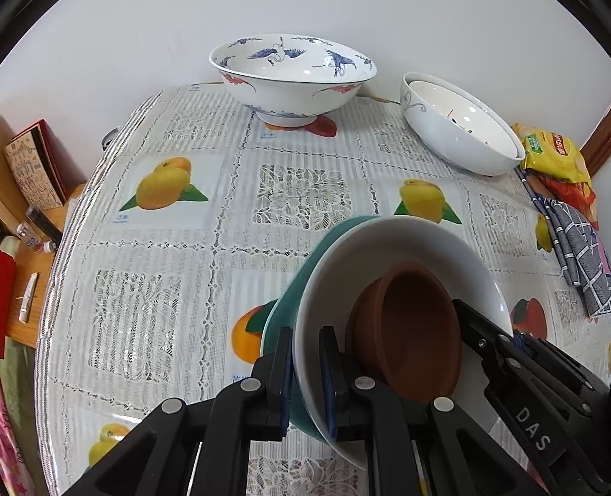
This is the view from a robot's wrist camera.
Give the depth of the point at 410,427 relative to the camera. In mm, please. -> 58 millimeters
In terms of depth, which comes first from the camera: the point at 429,418 or the point at 360,209? -> The point at 429,418
Estimate the distance that separates the point at 321,448 and the point at 138,246. In mm, please. -> 198 millimeters
Identify whichever of the point at 138,246 and the point at 382,210 lies farther from the camera. -> The point at 382,210
Hey, which is nearer the camera, the point at 321,448 or the point at 89,279? -> The point at 321,448
